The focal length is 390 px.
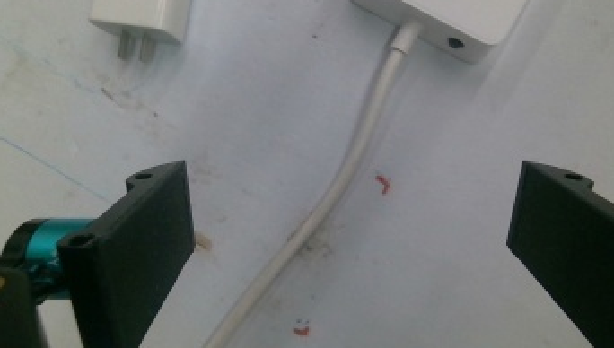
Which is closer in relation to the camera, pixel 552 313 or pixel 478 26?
pixel 478 26

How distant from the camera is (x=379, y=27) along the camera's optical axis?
0.221m

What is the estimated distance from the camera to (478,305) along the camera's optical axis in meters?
0.212

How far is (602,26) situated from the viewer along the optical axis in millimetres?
211

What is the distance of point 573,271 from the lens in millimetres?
82

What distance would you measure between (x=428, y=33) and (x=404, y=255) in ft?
0.399

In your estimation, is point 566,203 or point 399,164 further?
point 399,164

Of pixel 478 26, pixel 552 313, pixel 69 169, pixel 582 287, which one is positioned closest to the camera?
pixel 582 287

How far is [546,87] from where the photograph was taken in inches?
8.35

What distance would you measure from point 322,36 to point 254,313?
0.537ft

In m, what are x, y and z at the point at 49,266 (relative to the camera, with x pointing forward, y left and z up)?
(0.075, 0.049, -0.018)

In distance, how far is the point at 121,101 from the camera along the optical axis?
235 mm

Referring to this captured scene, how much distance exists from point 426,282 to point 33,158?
24.5 centimetres

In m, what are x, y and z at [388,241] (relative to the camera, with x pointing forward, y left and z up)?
(0.218, -0.046, -0.038)

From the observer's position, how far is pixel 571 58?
21.1 cm

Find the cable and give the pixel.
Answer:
[331, 196]

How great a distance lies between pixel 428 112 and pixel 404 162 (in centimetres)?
3.1

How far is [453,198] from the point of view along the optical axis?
0.215 metres
